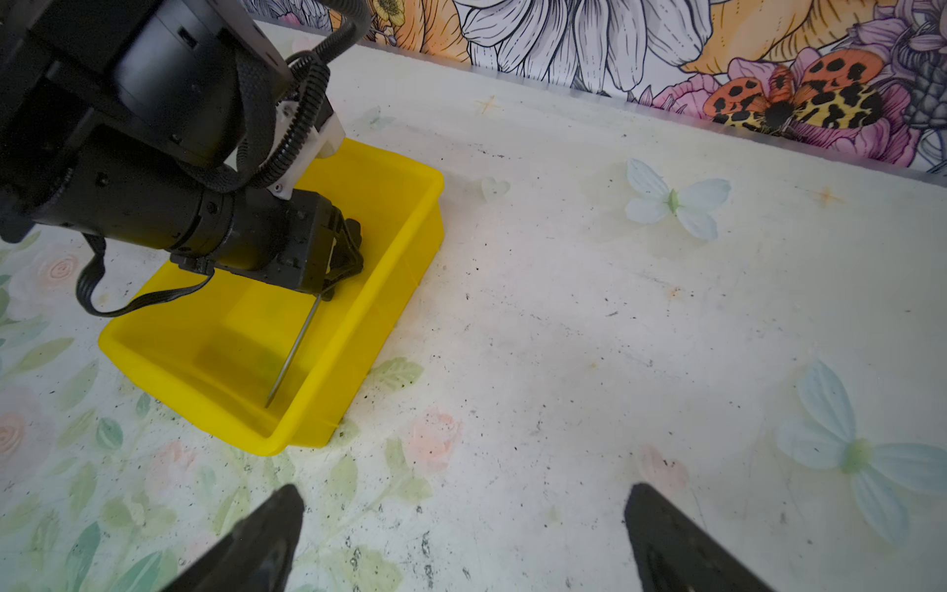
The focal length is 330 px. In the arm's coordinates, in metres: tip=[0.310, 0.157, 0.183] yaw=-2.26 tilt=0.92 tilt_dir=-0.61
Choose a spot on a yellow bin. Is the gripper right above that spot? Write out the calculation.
Yellow bin: pixel (202, 350)
Going straight down, the gripper lands at: (484, 490)
Offset right in the picture ~ -0.263 m
Offset up in the picture ~ 0.113 m
Picture right, in the arm's axes = (cos(yaw), sin(yaw)) = (cos(-2.26), sin(-2.26)) = (-0.636, -0.772)
Picture up, in the arm's axes = (-sin(yaw), cos(yaw)) = (0.772, -0.636)
Move = offset right * picture right + offset up * picture up = -0.263 * (-0.636, -0.772) + 0.113 * (0.772, -0.636) = (0.255, 0.131) m
Target = tip + move = (0.310, 0.157) + (0.255, 0.131) = (0.565, 0.288) m
Distance to move = sqrt(0.255**2 + 0.131**2) = 0.287 m
Lined up (within 0.02 m)? 0.287 >= 0.02, so no
